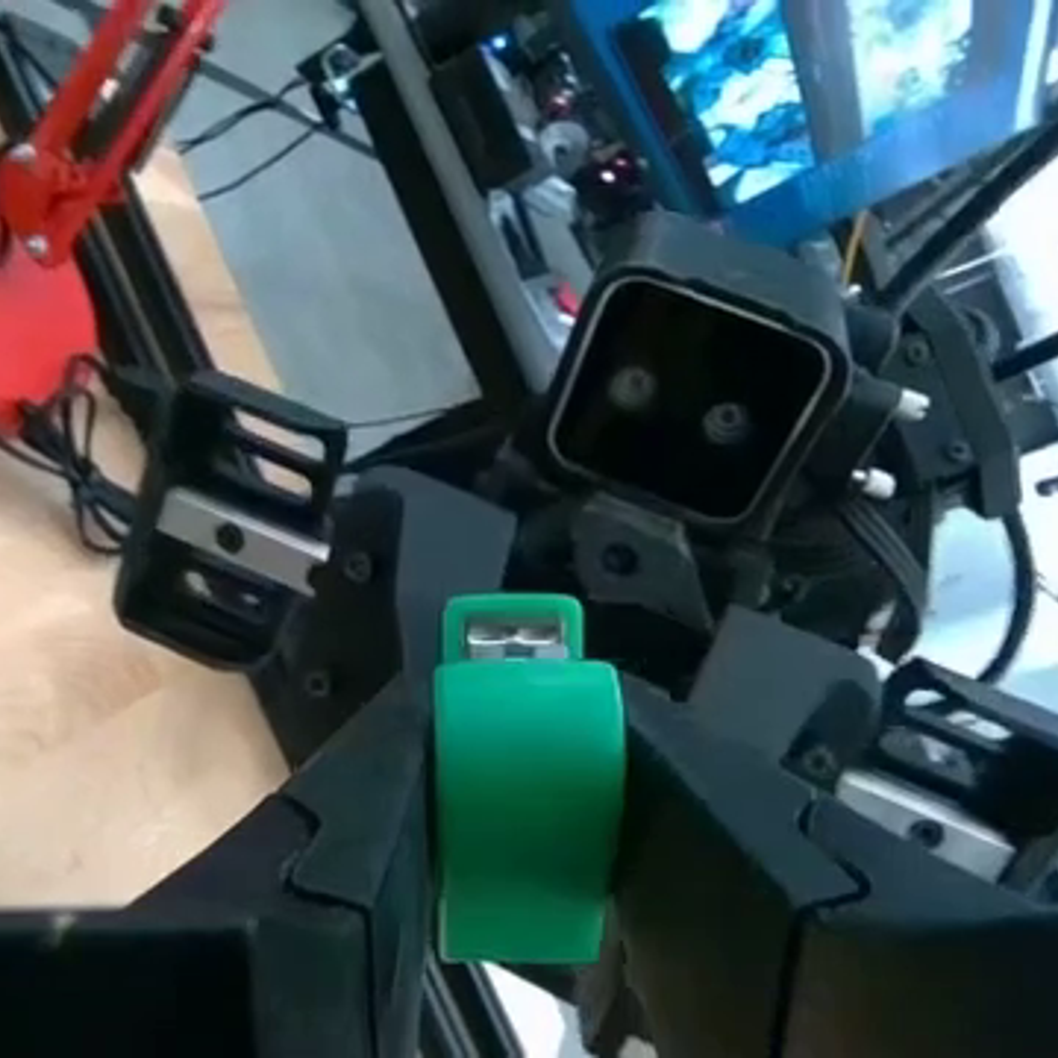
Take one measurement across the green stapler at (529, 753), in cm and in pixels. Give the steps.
Physical span ≈ 3.9 cm
Endpoints: (529, 595), (529, 962)
Span in pixels = 962 − 595 = 367 px
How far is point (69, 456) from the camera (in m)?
0.42
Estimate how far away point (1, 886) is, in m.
0.34
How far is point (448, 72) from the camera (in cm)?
80.7
